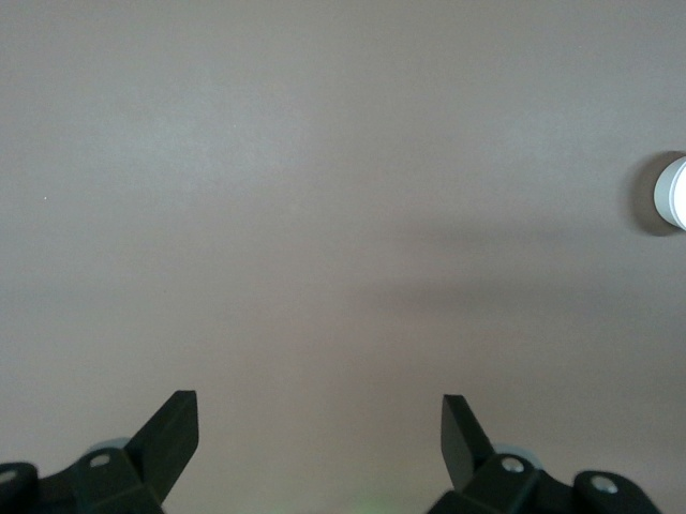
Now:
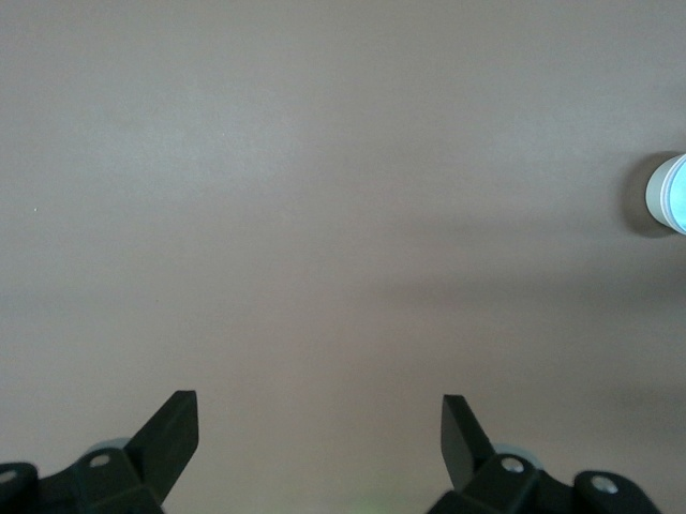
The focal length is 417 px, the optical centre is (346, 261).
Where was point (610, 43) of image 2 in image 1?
[621, 41]
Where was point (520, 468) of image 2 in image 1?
on the gripper
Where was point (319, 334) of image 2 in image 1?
[326, 328]
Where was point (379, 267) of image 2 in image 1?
[388, 261]
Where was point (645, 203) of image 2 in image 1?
[653, 202]
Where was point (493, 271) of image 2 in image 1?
[501, 267]
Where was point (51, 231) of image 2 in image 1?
[60, 220]
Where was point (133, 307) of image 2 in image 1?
[140, 298]
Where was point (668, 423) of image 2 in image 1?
[672, 422]
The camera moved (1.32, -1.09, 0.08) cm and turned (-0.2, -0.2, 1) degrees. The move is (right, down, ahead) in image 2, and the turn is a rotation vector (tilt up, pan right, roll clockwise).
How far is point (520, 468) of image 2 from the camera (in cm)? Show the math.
Same point in image 1: it moves with the camera, so can't triangulate
Depth by eye ~ 10.2 cm
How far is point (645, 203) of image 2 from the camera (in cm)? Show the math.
Same point in image 1: (653, 202)
Lens distortion: small
With the camera's turn undone = (653, 202) rotated by (0.2, 0.2, -1) degrees = (654, 195)
Parallax in x = 654 - 645 = 9 px, too small to triangulate
Depth by eye ~ 58.4 cm
